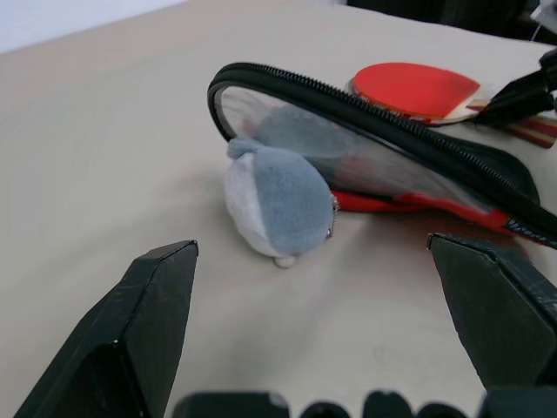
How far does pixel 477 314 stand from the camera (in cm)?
8.1

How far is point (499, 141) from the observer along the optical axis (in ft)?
1.202

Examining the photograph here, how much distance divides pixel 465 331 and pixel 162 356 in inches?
2.89

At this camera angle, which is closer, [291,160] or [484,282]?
[484,282]

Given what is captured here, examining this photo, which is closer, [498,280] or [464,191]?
[498,280]

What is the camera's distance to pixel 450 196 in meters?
0.188

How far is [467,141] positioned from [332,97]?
0.255 metres

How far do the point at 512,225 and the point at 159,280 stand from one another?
18.4 cm

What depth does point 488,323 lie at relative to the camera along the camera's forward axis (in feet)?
0.249

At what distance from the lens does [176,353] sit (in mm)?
83

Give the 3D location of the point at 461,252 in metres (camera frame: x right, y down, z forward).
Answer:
(0.046, 0.010, 0.087)

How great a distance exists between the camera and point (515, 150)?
35.9cm

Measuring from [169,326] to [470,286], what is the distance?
0.072 meters

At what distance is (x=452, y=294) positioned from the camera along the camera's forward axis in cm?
9.2

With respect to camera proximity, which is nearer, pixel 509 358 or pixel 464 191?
pixel 509 358

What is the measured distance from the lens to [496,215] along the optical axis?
0.589 feet

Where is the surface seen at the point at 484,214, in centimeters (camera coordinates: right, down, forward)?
(11.2, 0.1, 18.5)

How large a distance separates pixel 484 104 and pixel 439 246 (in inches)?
14.58

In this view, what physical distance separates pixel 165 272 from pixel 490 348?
7.5cm

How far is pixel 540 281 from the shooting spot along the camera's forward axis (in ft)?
0.219

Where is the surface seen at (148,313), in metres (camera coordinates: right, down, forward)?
(-0.026, 0.020, 0.068)
